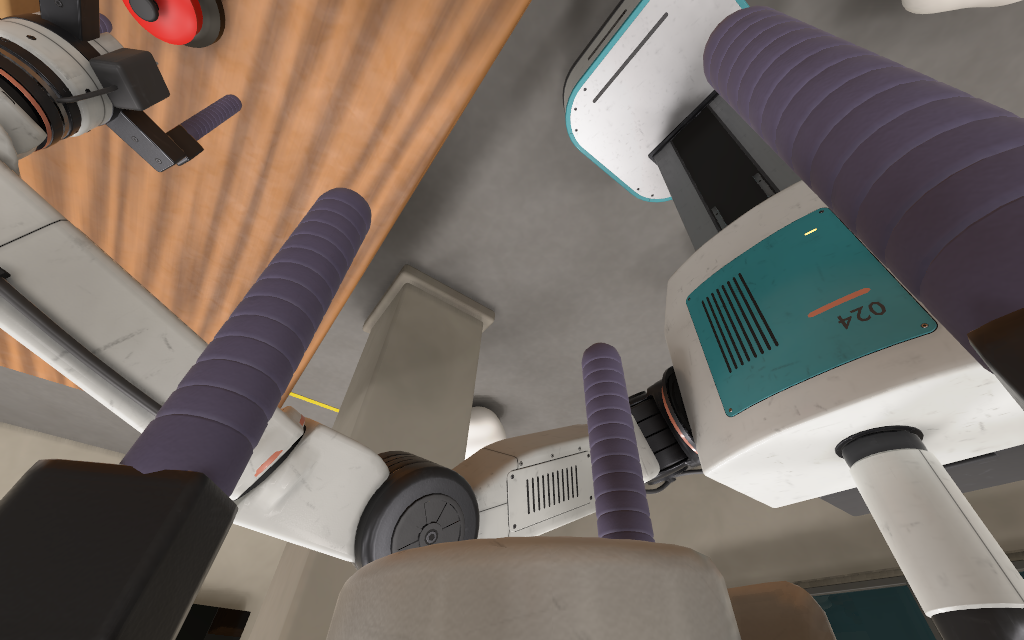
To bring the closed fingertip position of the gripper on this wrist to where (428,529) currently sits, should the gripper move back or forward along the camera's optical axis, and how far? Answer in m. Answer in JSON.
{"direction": "forward", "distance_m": 0.183}

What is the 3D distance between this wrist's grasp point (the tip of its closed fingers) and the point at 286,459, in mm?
258

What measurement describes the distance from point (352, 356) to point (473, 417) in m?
0.83

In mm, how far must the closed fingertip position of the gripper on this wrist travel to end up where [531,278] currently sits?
1795

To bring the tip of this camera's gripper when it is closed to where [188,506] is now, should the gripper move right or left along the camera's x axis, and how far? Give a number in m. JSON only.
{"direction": "left", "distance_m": 0.061}

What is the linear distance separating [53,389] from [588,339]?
12.475 ft

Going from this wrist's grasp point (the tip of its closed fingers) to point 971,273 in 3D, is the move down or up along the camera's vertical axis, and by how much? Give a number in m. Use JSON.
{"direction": "down", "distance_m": 0.027}

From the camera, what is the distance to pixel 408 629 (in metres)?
0.04

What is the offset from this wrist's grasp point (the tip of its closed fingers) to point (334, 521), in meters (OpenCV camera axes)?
(-0.144, 0.181, 0.161)

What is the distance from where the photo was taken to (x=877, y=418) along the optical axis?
356 millimetres

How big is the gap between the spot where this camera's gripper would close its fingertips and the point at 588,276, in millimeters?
1802

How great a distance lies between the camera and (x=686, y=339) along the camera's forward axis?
0.55 m

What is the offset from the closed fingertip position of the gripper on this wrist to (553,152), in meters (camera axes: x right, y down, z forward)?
(0.140, -0.586, 1.345)

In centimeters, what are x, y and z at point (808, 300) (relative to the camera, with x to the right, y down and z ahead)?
(30.7, -2.0, 41.6)

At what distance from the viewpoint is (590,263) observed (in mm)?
1840

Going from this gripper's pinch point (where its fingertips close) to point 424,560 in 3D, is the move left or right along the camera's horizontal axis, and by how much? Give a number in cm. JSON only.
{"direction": "left", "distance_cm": 2.2}

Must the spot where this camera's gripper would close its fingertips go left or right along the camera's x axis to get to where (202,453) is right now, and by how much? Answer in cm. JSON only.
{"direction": "left", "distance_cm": 6.4}

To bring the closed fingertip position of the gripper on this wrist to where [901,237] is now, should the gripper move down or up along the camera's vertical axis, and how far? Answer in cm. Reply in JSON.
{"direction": "down", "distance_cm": 2.3}

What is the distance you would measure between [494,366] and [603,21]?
174.7 centimetres

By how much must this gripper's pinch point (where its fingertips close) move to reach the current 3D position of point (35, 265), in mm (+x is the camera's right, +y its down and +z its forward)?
(-271, 2, 81)
